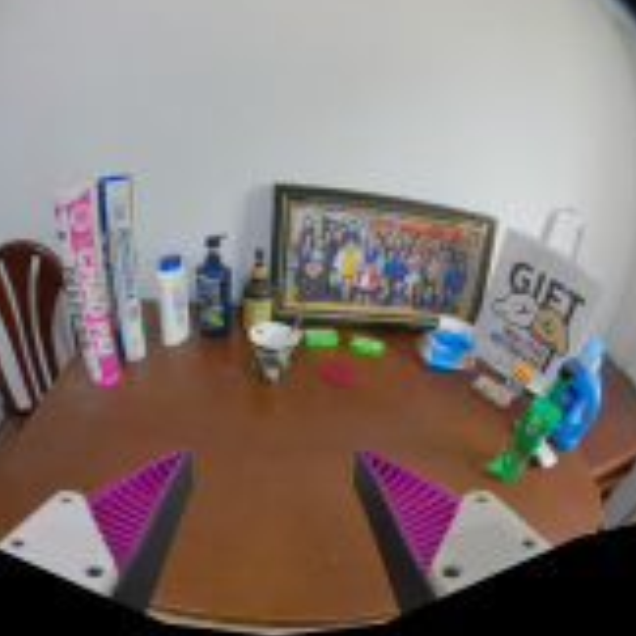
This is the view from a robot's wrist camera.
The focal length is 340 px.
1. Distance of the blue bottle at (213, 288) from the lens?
73.5 cm.
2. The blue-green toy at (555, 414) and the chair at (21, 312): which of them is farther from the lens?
The chair.
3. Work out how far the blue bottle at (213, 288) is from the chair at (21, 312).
63.0 cm.
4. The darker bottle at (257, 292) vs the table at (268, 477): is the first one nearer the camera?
No.
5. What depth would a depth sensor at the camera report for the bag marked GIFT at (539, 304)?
71.0 cm.
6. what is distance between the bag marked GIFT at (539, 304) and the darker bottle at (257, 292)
68.9 cm.
